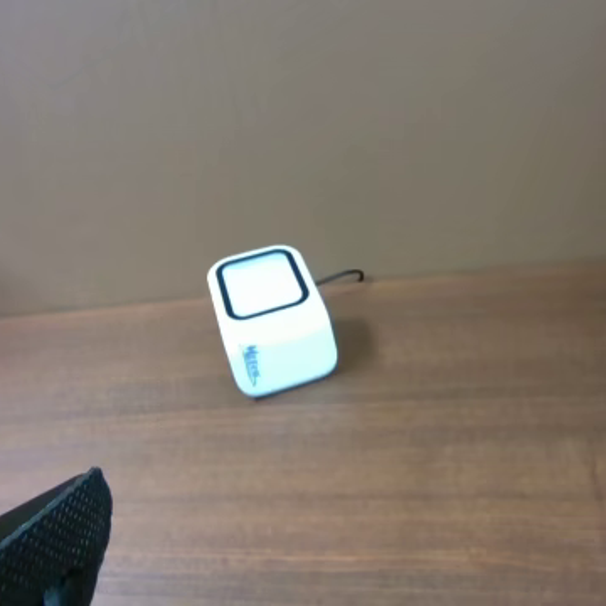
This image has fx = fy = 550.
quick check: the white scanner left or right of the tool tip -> left
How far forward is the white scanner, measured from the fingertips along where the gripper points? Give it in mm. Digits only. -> 340
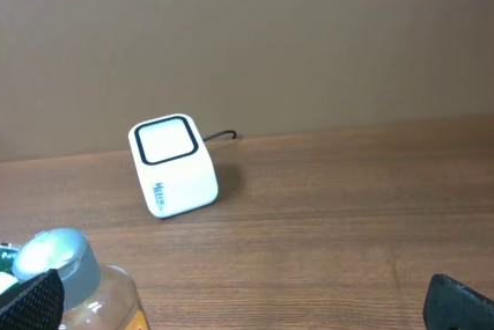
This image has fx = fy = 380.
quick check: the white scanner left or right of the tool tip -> left
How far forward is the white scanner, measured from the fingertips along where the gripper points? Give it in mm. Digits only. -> 332
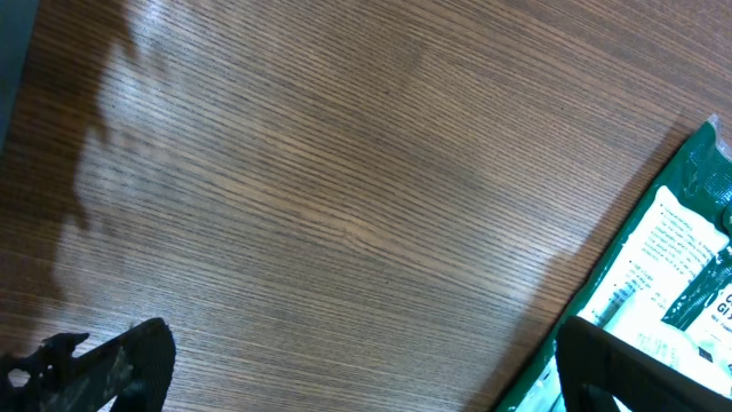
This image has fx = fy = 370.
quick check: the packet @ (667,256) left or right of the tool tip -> right
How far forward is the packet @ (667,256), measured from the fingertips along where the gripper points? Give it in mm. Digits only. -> 98
